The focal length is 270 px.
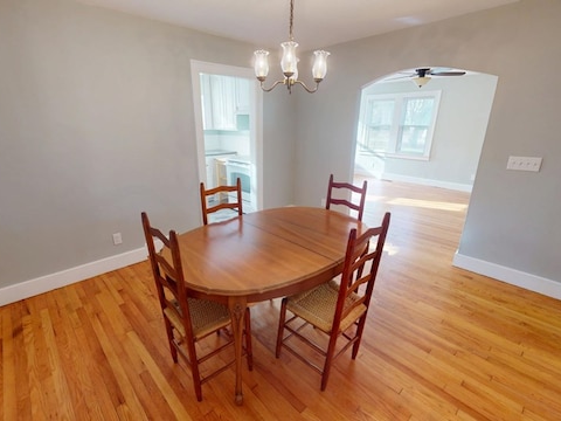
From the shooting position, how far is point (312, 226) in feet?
6.63

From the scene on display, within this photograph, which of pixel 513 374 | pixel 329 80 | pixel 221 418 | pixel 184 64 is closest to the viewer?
pixel 221 418

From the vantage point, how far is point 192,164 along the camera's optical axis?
3056 mm

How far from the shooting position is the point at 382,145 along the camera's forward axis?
306 inches

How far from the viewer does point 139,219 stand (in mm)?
2807

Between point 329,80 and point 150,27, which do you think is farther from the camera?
point 329,80

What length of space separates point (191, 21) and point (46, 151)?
5.73ft

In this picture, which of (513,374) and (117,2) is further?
(117,2)

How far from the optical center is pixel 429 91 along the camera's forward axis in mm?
6518

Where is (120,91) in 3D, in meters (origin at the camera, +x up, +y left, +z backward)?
(1.09, 1.48, -2.42)

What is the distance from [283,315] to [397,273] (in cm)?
170

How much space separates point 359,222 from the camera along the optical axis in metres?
2.11

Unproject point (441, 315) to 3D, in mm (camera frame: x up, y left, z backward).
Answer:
(-840, -1276, -2287)

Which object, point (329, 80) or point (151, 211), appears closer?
point (151, 211)

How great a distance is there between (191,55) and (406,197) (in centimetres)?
482

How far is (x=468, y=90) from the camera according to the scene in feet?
20.1

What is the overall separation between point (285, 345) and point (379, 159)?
6899mm

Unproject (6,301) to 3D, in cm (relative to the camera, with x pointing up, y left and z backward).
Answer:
(-77, 232, -215)

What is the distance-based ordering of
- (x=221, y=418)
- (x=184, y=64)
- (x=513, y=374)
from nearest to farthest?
(x=221, y=418)
(x=513, y=374)
(x=184, y=64)

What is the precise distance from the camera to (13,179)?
6.67 ft

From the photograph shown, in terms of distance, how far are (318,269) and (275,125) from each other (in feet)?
9.40

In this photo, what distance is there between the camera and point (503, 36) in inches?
94.1

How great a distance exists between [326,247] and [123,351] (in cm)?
153
